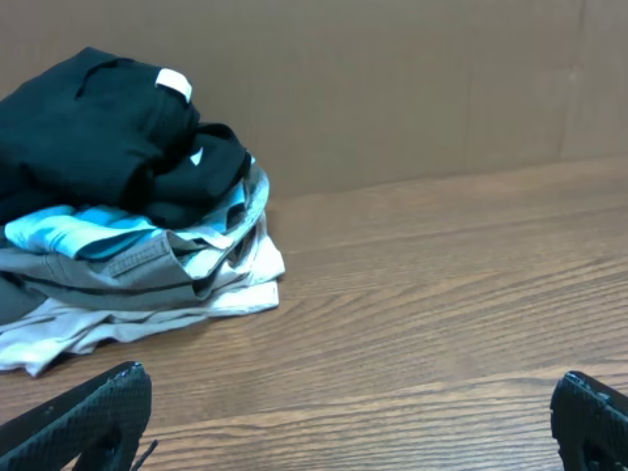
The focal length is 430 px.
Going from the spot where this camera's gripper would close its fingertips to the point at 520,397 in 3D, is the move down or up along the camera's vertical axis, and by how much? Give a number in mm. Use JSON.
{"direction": "down", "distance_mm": 76}

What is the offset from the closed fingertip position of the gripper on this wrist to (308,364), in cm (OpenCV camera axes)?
(-1.2, 6.7, 23.9)

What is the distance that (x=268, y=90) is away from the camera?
0.545 m

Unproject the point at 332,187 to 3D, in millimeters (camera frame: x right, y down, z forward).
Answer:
(29, -70, 622)

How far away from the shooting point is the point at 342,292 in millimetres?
408

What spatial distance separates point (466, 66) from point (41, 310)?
537 mm

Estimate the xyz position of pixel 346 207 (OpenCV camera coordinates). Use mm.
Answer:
(44, -38, 569)

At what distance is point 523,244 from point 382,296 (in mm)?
172

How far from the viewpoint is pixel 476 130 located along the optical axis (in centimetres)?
58.2

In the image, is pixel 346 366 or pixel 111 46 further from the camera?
pixel 111 46

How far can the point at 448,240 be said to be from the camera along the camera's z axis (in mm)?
461

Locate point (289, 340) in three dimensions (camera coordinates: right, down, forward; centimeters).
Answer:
(-1.9, 8.8, 36.0)

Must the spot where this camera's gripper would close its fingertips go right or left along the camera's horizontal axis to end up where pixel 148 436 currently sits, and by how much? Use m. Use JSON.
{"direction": "left", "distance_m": 0.120}

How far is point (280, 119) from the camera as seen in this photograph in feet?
1.854

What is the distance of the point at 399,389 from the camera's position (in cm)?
29.9

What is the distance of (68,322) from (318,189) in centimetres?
35.4

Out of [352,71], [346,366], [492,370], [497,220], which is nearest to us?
[492,370]

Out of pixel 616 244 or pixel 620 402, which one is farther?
pixel 616 244

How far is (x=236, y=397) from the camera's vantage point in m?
0.317

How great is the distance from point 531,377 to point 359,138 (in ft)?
1.272

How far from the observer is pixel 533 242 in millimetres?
434

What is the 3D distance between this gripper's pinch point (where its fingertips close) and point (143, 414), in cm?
4.6

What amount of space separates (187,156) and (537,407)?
36.5 cm

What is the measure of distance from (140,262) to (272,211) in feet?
0.876

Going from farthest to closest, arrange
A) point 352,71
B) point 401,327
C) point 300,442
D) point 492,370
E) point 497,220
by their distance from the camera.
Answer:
point 352,71, point 497,220, point 401,327, point 492,370, point 300,442

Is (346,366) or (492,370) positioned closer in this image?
(492,370)

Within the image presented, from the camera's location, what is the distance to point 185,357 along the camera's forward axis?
0.361 m
